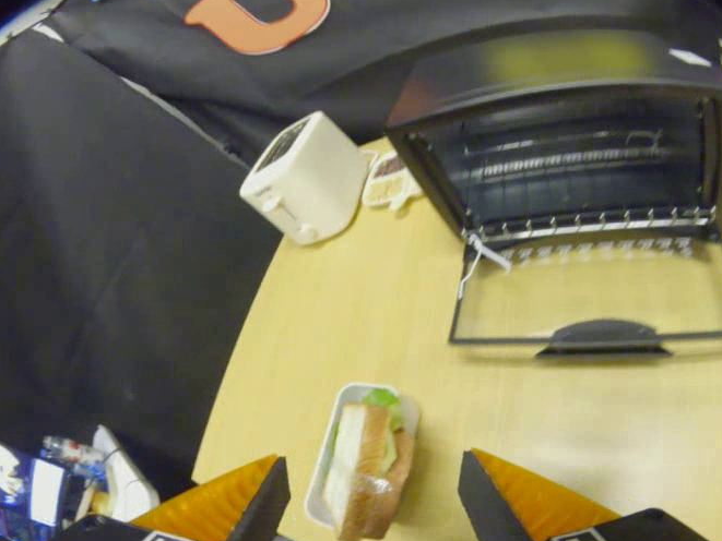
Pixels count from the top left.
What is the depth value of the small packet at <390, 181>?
0.558m
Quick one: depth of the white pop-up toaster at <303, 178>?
0.465m
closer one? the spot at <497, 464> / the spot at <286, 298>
the spot at <497, 464>
